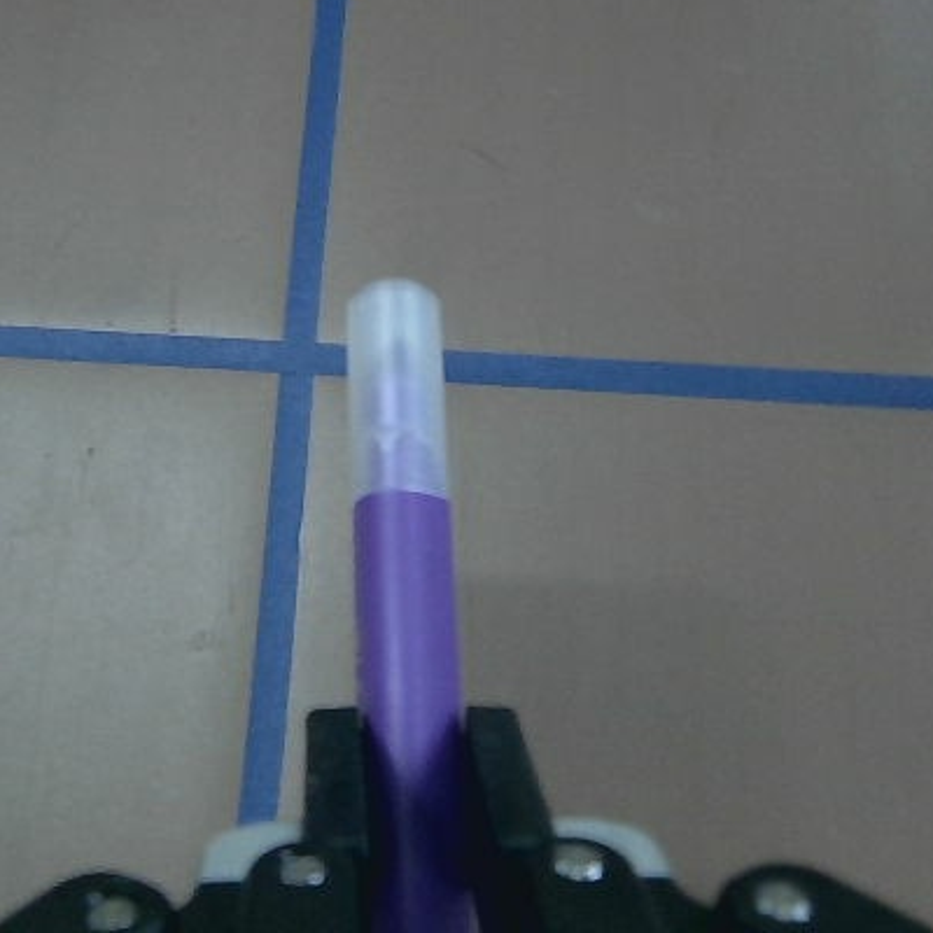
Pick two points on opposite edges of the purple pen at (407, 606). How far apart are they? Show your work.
Actual span ≈ 1.5 cm
Edges: (358, 609), (454, 605)
Apparent span = √((454 − 358)² + (609 − 605)²) = 96 px
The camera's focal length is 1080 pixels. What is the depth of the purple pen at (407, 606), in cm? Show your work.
Depth = focal length × actual span ÷ apparent span = 1080 × 1.5 ÷ 96 = 16.9 cm
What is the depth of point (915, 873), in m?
0.262
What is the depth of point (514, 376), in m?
0.310
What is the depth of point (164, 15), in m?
0.359
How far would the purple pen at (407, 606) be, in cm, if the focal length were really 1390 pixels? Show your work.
Depth = focal length × actual span ÷ apparent span = 1390 × 1.5 ÷ 96 = 21.7 cm
